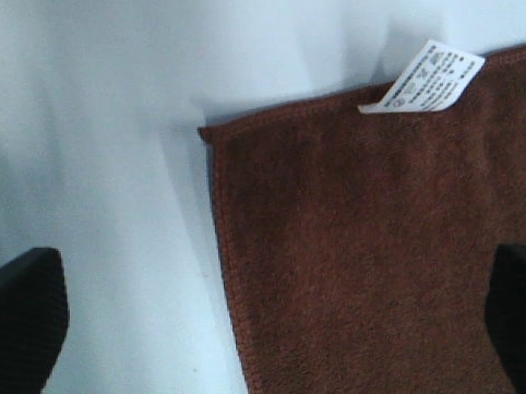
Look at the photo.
Within 1.9 cm, is the end effector aimed at the dark reddish-brown towel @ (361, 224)? Return JSON.
Answer:
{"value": false}
The dark reddish-brown towel — how far ahead of the fingertips along the approach axis? Report lengths in cm. Return JSON.
Answer:
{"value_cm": 6.3}
